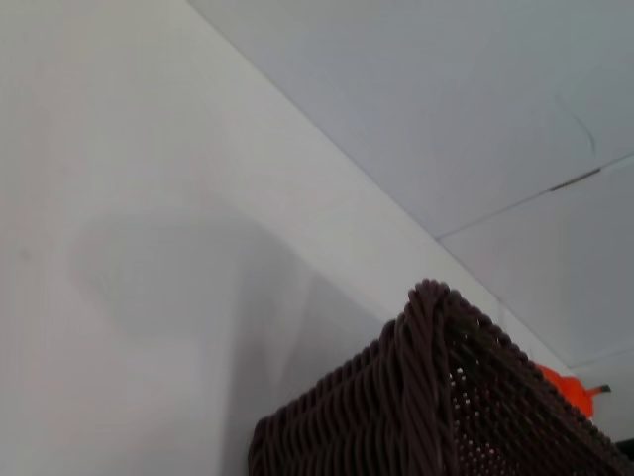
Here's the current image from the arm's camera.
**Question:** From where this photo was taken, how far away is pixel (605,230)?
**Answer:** 591 millimetres

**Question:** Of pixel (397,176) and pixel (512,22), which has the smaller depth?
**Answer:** pixel (512,22)

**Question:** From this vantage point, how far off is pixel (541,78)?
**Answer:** 453 millimetres

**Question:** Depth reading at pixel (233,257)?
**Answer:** 323 millimetres

